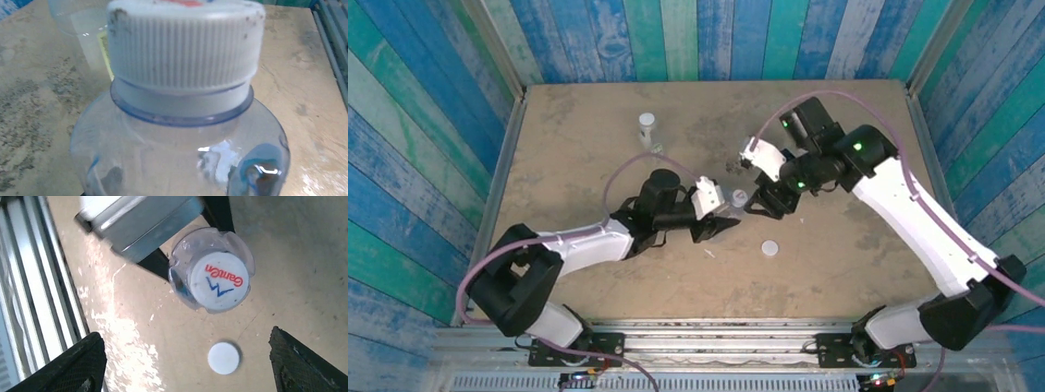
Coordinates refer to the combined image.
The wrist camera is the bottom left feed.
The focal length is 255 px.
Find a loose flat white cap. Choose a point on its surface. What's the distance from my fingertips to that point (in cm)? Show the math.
Where the fingertips would meet: at (187, 344), depth ≈ 9.6 cm
Loose flat white cap: at (225, 357), depth ≈ 31.9 cm
Ahead = object depth − fingertip depth = 31.9 − 9.6 = 22.3 cm
Right of the fingertips ≈ 5.1 cm
Down from the fingertips ≈ 9.4 cm
Distance = √(ahead² + right² + down²) = √(22.3² + 5.1² + 9.4²) = 24.7 cm
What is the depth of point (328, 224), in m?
0.336
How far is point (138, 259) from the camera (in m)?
0.107
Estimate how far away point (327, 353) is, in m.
0.312
